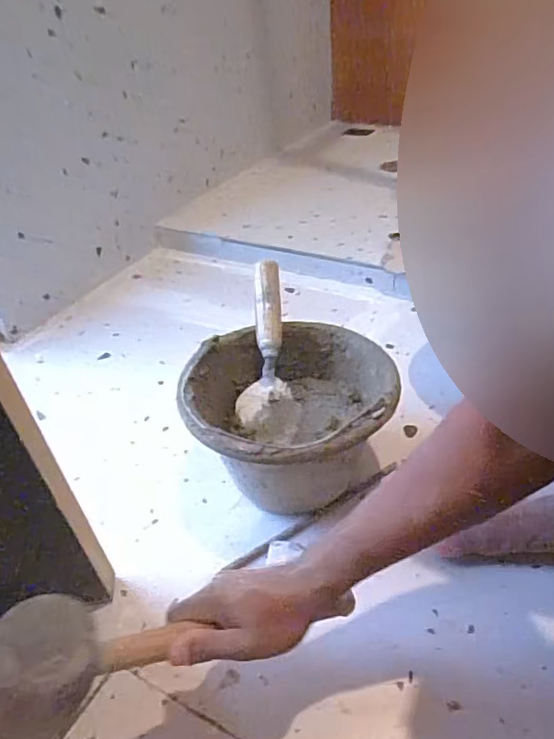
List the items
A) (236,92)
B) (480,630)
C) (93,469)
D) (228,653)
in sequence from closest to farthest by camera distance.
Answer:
(228,653) → (480,630) → (93,469) → (236,92)

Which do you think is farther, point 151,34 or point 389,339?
point 151,34

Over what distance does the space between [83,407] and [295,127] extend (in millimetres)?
1282

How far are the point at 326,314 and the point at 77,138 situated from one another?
1.878 ft

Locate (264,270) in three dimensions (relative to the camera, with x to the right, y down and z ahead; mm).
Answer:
(-15, -124, 682)

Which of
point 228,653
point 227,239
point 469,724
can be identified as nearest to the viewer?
point 228,653

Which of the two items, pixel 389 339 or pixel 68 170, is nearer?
pixel 389 339

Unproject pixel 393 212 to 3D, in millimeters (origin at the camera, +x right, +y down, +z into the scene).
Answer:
(271, -360, 1249)

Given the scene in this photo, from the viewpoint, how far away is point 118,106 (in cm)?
109.4

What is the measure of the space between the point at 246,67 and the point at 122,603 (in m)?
1.36

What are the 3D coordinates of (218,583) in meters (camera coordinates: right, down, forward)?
(-0.048, 0.175, 0.423)

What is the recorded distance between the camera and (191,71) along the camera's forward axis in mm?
1372

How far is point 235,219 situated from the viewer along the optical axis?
123.2 centimetres

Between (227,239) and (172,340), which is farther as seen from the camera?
(227,239)

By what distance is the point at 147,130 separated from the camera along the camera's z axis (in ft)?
3.97

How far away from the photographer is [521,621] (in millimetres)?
529

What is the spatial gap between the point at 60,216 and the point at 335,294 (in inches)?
21.76

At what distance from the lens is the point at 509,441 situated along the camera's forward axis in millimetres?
412

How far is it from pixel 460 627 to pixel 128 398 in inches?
23.32

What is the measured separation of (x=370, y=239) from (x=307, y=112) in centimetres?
79.1

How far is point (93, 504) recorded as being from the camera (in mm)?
691

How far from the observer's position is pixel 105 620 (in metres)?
0.56

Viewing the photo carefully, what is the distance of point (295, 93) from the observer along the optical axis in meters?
1.63
